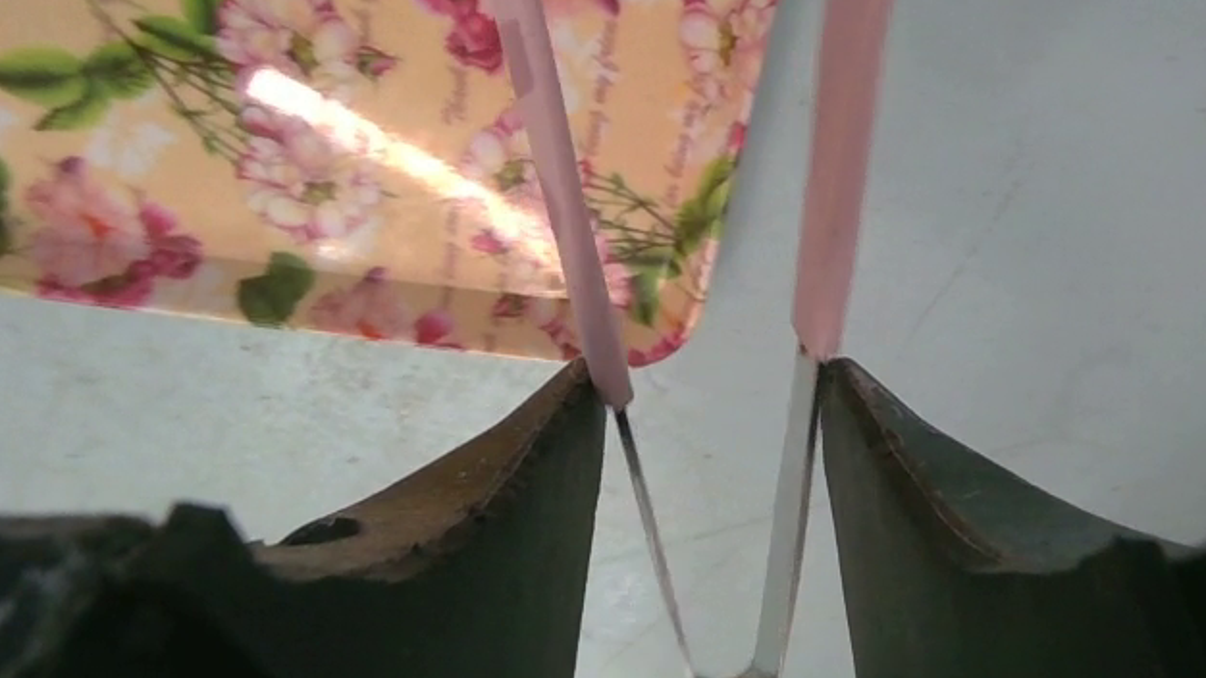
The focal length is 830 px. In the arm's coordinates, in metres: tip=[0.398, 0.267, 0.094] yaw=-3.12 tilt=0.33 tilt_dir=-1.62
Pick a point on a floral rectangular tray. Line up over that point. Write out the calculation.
Floral rectangular tray: at (203, 124)
Going straight down, the gripper lands at: (702, 187)
Gap right in the image: about -0.126 m
Gap up in the image: about 0.018 m
Image right, in the arm's axes = (cos(yaw), sin(yaw)) = (cos(-3.12), sin(-3.12)) = (-1.000, -0.022)
Image up, in the arm's axes = (-sin(yaw), cos(yaw)) = (0.022, -1.000)
Move = gap right * image right + gap up * image up = -0.126 * (-1.000, -0.022) + 0.018 * (0.022, -1.000) = (0.126, -0.015) m
Goal = tip + move = (0.398, 0.267) + (0.126, -0.015) = (0.524, 0.252) m
Distance to move = sqrt(0.126^2 + (-0.015)^2) = 0.127 m
Lined up already (within 0.02 m)? 0.127 >= 0.02, so no
